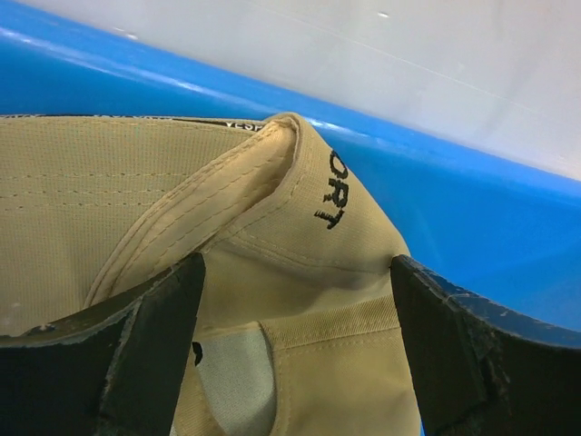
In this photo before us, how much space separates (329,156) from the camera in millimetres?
120

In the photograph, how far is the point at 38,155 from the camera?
0.360 feet

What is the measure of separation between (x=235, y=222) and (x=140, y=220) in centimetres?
3.2

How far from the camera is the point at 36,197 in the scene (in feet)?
0.372

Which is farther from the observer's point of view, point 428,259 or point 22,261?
point 428,259

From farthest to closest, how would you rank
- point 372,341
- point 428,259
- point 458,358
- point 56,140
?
point 428,259 → point 372,341 → point 56,140 → point 458,358

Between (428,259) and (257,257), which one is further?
(428,259)

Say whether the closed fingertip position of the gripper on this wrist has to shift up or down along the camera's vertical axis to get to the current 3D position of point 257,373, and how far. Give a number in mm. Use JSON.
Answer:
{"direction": "down", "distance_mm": 49}

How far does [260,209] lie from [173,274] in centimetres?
3.6

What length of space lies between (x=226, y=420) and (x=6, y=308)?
94mm

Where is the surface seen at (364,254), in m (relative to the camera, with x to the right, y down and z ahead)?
(0.026, 0.014, 0.134)

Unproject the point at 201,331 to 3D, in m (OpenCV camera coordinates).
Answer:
(-0.039, 0.047, 0.146)

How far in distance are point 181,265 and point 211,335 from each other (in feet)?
0.126

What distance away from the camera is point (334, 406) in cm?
15.2

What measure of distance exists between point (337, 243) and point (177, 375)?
0.233ft

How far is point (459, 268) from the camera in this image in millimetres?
202

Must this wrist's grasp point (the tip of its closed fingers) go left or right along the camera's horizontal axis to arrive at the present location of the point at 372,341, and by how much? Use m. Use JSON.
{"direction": "right", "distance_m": 0.032}

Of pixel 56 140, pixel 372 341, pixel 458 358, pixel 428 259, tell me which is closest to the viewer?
pixel 458 358

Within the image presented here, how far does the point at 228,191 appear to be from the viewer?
118 mm

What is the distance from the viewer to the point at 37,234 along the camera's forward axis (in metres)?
0.116

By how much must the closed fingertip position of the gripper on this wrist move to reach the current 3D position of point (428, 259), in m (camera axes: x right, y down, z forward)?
(0.071, 0.003, 0.042)

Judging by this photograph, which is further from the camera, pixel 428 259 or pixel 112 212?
pixel 428 259

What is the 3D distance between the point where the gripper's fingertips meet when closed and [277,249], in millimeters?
23

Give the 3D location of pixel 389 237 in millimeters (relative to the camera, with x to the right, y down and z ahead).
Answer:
(37, 7, 138)

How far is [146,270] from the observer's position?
0.124m

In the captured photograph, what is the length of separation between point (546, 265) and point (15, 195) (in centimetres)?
25.6

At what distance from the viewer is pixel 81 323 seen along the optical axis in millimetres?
79
